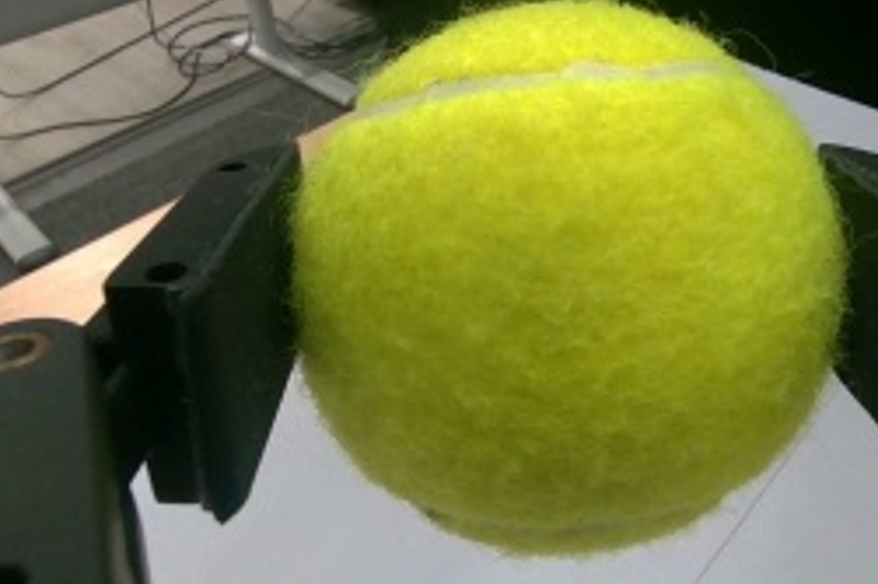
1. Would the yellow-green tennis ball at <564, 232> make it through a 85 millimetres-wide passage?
Yep.
